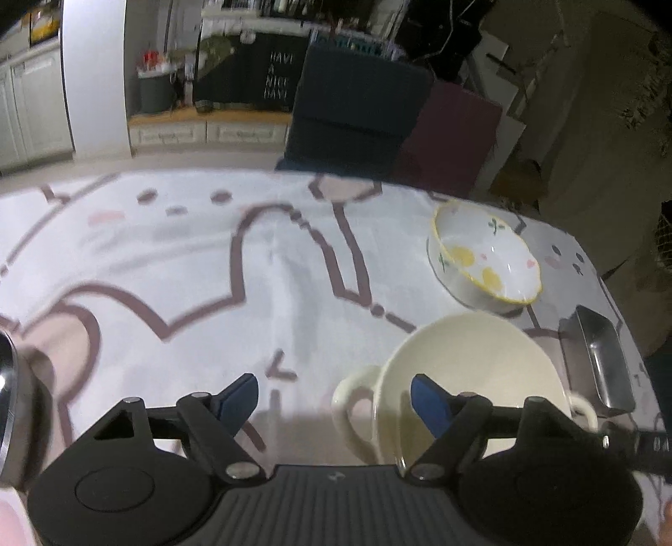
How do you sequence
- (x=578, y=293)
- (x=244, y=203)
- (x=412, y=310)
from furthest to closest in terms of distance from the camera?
(x=578, y=293)
(x=244, y=203)
(x=412, y=310)

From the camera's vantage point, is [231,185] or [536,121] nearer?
[231,185]

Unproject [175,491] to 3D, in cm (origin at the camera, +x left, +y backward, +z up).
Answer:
(3.2, -5.0, -3.8)

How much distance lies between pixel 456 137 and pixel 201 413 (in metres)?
1.987

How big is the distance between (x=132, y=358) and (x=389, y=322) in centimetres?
21.1

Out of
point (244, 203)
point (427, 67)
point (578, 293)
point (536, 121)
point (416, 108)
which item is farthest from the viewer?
point (536, 121)

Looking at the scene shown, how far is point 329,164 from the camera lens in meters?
0.977

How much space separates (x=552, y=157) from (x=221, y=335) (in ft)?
10.435

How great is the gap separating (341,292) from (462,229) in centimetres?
19.2

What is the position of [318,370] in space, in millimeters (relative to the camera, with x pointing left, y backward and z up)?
(12, -227, -46)

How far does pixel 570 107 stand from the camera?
1.768 metres

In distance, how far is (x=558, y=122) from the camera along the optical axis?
6.313ft

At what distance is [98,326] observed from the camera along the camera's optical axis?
19.8 cm

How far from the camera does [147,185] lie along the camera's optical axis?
0.298 metres

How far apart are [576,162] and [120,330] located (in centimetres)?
307.6

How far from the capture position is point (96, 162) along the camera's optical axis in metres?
1.393

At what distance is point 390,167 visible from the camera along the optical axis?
1003mm

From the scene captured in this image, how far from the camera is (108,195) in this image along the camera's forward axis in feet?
0.906

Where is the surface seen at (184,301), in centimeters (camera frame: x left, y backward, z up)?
(12.1, -23.1, 0.5)

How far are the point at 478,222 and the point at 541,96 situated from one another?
260.9 centimetres

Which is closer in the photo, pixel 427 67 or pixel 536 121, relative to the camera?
pixel 427 67

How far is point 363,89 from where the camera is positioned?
2.468ft

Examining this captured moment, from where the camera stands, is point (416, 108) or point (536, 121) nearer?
point (416, 108)
